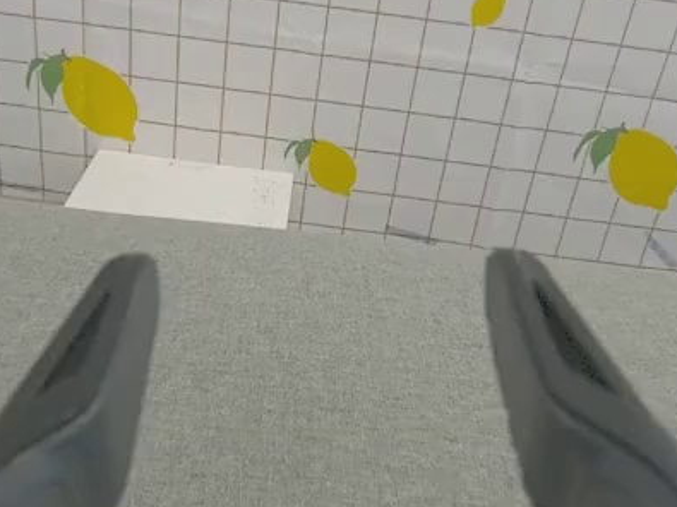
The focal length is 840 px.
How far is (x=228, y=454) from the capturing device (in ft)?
0.89

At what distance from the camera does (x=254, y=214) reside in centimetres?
84.5

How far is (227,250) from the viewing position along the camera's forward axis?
0.39m

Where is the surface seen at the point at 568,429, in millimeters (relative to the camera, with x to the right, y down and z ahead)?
(22, 17, 83)

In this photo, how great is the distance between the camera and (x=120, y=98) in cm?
88.6

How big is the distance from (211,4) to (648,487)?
2.680 feet

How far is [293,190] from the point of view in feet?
3.10

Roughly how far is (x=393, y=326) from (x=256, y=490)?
10.7 centimetres

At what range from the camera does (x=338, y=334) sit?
335 mm

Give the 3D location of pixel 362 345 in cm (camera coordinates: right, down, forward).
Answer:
(0.9, 3.5, 33.0)

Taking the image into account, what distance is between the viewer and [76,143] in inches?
36.04

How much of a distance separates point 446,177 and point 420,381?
0.64 m

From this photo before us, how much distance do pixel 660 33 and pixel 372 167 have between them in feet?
1.05

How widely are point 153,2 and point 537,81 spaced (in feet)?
1.32

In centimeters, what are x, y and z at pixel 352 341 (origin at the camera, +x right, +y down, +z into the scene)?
(0.5, 3.4, 33.1)

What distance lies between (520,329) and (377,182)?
0.85m

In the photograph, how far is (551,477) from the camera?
3.40 inches

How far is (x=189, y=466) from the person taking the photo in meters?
0.26
